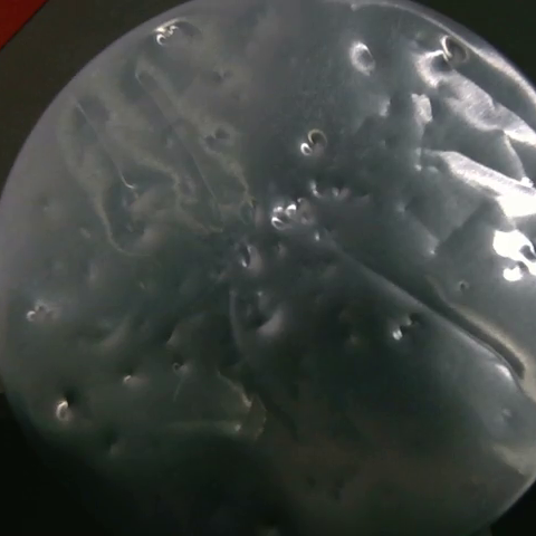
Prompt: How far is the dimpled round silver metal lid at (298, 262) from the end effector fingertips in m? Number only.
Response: 0.091

